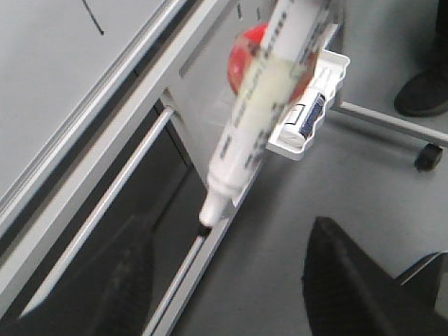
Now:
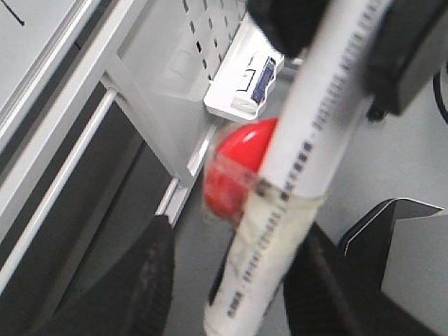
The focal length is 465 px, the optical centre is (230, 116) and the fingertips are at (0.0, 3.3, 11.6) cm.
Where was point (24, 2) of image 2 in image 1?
[105, 15]
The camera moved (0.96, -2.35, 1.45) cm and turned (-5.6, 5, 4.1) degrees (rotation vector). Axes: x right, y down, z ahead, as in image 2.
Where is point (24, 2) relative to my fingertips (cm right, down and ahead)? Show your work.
Same point in image 1: (105, 15)
Lens distortion: small
Corrected for the turn = (105, 15) rotated by (5.6, -5, -4.1) degrees = (47, -26)
Shift in y = -26 - 2 = -28 px
Pixels from centre = -26 - 116 = -142 px
Depth = (focal length * move down - pixels from centre * move ahead) / shift = (465 * (-2.35) - (-142) * 1.45) / (-28) = (-1092.75 - (-205.9)) / (-28) = -886.85 / (-28) = 31.7 cm
Right of the camera = (x - centre x) * depth / focal length = (24 - 230) * 31.7 / 465 = -14.0 cm
Down from the camera = (y - centre y) * depth / focal length = (2 - 116) * 31.7 / 465 = -7.8 cm
From the fingertips = (right, down, depth) - fingertips = (-14.0, -7.8, 31.7) - (0.0, 3.3, 11.6) = (-14.0, -11.1, 20.1) cm
Between the fingers? no
